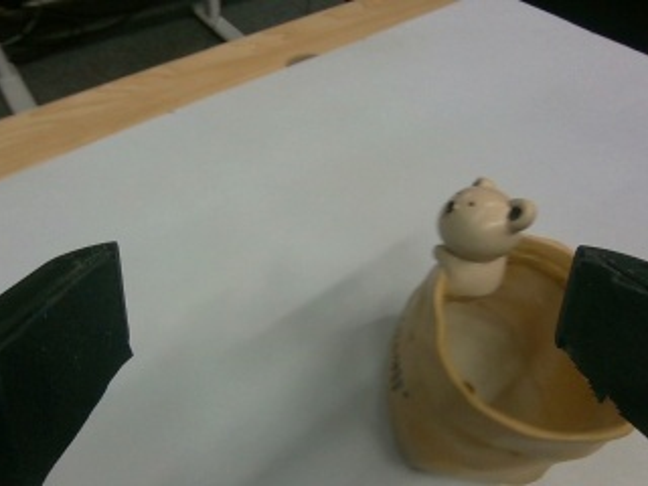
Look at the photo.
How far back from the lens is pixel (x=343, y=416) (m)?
0.20 m
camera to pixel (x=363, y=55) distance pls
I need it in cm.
40 cm
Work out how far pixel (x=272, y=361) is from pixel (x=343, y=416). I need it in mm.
41 mm
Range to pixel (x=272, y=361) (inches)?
8 in
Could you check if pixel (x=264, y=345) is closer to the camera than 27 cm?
yes
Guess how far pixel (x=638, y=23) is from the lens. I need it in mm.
680 mm
